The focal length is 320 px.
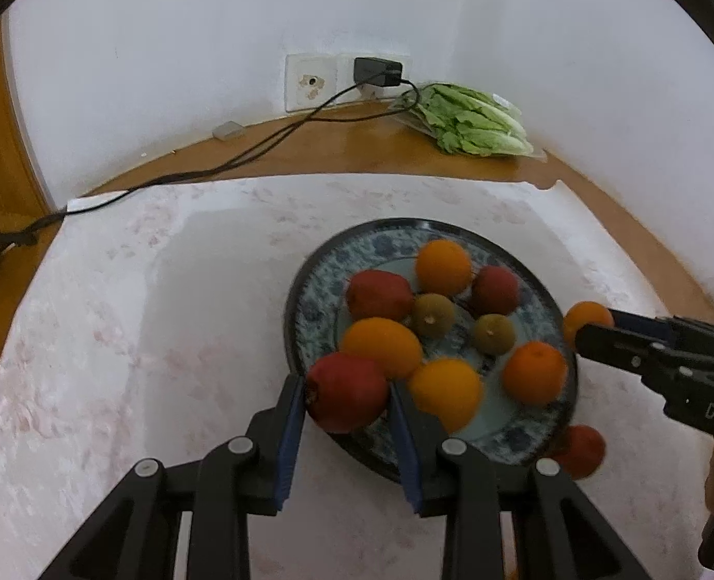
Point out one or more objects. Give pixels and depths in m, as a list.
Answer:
- pale cloth [150,313]: 0.161 m
- blue-patterned plate [315,282]: 0.175 m
- red apple [347,399]: 0.104 m

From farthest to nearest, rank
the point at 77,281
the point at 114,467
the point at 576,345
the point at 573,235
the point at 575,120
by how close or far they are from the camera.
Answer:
the point at 575,120
the point at 573,235
the point at 77,281
the point at 576,345
the point at 114,467

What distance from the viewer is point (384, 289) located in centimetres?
15.6

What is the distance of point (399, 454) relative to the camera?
0.298 ft

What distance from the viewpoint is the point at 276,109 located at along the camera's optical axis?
1.245ft

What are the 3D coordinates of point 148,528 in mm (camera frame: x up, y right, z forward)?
(-50, -44, 41)

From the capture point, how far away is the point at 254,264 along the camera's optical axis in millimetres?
198

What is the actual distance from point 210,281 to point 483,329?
0.539ft

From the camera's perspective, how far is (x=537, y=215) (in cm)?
29.6

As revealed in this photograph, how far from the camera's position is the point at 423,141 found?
15.37 inches

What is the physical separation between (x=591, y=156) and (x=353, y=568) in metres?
0.687

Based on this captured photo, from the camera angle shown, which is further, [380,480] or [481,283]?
[481,283]

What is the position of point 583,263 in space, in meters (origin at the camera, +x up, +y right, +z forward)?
(0.029, 0.224, 0.254)

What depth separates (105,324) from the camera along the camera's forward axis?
0.150 meters

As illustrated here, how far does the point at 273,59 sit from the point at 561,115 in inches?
20.47

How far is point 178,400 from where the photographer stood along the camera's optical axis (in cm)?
13.2

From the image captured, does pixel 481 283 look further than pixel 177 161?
No

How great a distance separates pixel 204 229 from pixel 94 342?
0.382 ft
